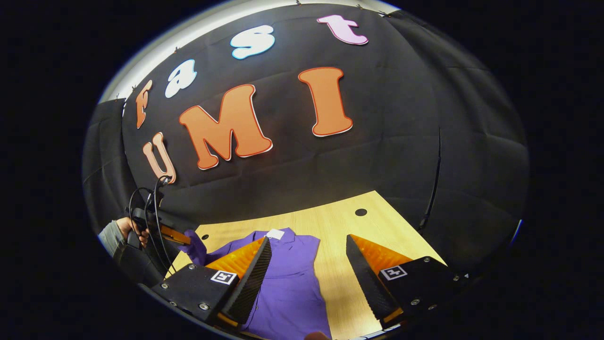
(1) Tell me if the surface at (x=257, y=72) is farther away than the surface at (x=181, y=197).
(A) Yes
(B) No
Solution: (B)
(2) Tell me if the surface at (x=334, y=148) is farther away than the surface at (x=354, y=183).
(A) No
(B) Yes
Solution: (A)
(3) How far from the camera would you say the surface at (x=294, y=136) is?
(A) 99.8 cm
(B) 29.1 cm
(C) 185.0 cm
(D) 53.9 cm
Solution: (D)
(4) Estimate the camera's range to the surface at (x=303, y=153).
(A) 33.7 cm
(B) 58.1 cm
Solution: (B)
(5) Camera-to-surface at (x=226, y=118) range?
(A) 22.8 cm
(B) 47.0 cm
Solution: (B)
